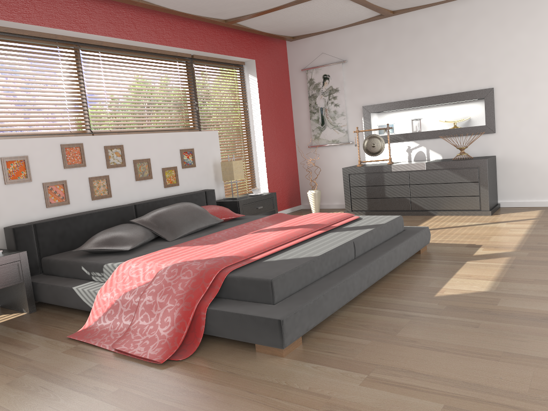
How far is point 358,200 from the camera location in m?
5.93

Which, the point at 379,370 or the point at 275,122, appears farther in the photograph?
the point at 275,122

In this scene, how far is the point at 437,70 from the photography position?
5689 mm

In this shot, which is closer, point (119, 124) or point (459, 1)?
point (119, 124)

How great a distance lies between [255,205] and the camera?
527 cm

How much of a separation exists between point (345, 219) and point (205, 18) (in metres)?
2.75

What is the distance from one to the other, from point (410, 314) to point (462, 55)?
406 cm

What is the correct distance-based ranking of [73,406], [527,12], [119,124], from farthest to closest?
[527,12]
[119,124]
[73,406]

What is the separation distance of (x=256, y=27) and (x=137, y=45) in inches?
59.2

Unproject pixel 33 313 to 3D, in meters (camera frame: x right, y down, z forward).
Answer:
(-1.62, 0.73, 3.20)

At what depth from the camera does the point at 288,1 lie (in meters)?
4.70

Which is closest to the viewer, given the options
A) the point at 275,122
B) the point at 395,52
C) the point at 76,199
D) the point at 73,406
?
the point at 73,406

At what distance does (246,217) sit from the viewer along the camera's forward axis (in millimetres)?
4581

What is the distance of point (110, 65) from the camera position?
457cm

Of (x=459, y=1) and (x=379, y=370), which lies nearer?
(x=379, y=370)

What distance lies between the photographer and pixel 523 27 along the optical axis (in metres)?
5.12

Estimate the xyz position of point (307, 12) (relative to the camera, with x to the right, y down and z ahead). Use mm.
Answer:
(363, -2069, 5075)

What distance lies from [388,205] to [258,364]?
13.0ft

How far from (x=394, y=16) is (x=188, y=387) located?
5.32 m

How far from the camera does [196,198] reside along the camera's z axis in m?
4.86

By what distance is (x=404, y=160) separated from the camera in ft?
20.0

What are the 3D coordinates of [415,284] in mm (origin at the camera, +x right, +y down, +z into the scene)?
(893, 501, 2994)

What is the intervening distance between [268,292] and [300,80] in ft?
16.3
